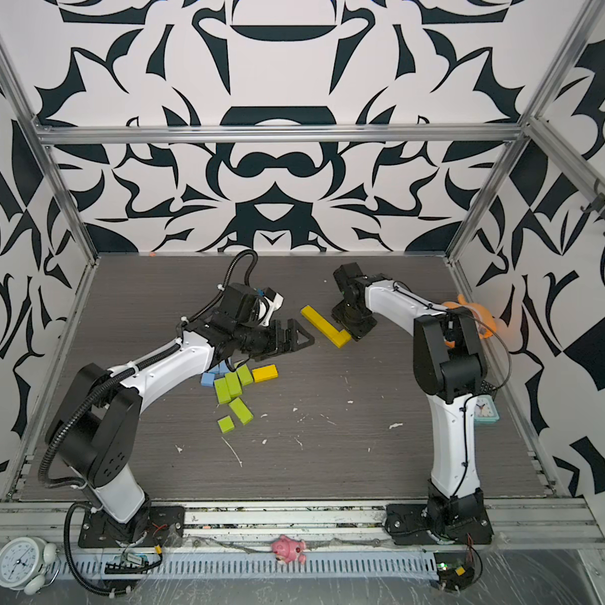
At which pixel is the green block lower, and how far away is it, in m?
(237, 406), 0.902 m
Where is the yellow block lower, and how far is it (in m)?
(260, 374), 0.957 m
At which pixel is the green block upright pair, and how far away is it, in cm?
(227, 388), 93.1 cm
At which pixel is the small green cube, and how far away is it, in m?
(225, 423), 0.880 m
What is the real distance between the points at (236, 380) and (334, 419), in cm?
25.0
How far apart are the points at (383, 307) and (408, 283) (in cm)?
51.7
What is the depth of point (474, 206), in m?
1.119
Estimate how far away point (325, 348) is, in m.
1.022
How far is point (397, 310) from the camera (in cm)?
69.0
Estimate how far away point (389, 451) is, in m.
0.851
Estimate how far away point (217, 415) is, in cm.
90.1
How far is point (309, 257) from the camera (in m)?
1.241
